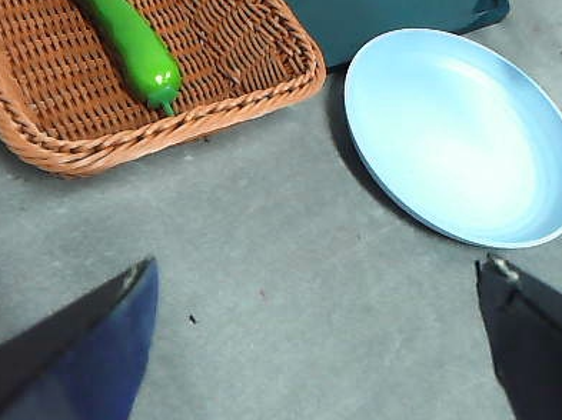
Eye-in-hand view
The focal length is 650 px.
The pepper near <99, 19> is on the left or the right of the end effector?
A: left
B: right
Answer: A
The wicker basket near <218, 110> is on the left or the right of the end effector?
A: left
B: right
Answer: A
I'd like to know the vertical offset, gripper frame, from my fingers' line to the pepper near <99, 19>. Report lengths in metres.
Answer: up: 0.005 metres
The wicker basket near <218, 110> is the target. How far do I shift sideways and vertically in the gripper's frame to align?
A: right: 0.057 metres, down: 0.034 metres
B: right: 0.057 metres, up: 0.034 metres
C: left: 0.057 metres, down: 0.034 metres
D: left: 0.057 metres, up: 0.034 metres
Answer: C
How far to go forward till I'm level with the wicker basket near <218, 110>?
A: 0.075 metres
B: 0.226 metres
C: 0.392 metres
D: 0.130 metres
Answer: B
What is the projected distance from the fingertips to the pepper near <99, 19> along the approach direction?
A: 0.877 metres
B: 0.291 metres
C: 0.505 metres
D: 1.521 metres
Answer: B
